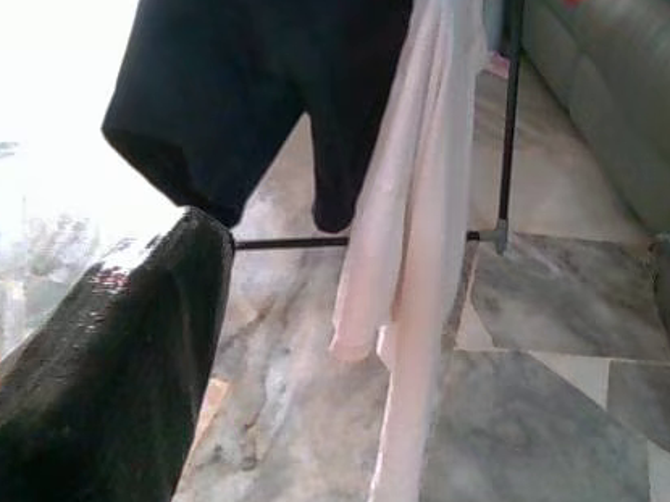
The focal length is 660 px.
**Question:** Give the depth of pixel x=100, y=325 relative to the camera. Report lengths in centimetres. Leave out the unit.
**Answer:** 6.9

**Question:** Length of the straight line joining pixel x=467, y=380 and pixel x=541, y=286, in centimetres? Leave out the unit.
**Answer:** 25.9

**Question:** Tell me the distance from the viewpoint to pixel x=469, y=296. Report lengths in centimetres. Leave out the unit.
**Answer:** 111.4

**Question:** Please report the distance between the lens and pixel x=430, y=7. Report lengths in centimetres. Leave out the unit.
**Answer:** 40.9

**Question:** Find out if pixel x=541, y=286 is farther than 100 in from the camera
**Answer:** No

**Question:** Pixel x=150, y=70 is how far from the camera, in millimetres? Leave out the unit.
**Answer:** 420

